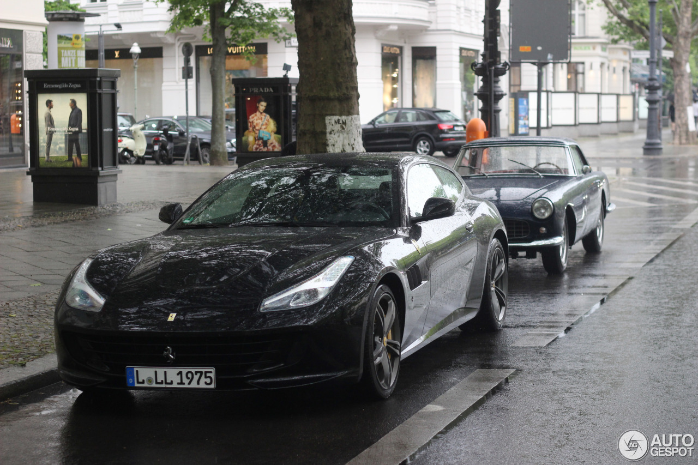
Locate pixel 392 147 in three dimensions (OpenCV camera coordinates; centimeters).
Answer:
(140, -272, 3161)

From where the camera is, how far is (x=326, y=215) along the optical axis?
6023mm

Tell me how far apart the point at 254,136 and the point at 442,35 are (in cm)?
2688

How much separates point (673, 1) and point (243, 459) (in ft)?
134

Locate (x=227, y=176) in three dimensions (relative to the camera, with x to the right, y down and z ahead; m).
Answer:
(-0.82, -0.38, 6.68)

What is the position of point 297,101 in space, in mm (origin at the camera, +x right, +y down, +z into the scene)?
(-564, -1432, 10820)

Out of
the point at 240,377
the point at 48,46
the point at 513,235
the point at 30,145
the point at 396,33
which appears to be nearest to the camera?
the point at 240,377

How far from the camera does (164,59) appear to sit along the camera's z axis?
45.4m

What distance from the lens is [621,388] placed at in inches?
222

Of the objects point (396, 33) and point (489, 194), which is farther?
point (396, 33)

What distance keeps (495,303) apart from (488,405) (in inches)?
85.5

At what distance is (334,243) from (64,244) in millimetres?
6493

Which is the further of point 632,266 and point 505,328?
point 632,266

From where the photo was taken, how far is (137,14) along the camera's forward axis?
44438mm

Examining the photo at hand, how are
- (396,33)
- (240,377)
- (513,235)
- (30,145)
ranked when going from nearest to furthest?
(240,377) < (513,235) < (30,145) < (396,33)

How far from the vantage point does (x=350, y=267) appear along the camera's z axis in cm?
518

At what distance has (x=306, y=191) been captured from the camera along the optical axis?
621cm

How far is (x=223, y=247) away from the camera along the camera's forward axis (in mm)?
5484

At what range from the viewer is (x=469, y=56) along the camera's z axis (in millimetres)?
47469

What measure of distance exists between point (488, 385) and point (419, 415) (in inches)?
31.5

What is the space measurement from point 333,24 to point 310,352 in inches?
242

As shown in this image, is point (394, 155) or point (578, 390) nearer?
point (578, 390)

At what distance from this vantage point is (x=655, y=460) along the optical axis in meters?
4.38
